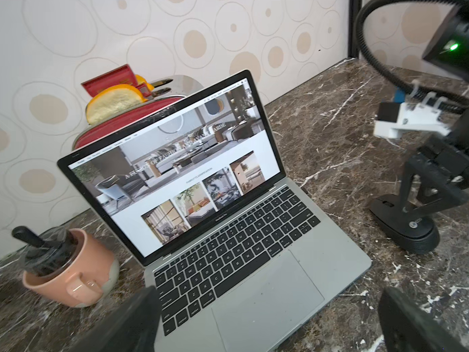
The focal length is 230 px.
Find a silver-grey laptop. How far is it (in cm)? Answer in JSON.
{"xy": [246, 256], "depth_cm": 36.1}
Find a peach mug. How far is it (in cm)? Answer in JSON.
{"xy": [82, 284], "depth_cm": 31.0}
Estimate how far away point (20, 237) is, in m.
0.293
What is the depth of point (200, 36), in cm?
55.9
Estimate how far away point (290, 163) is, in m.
0.498
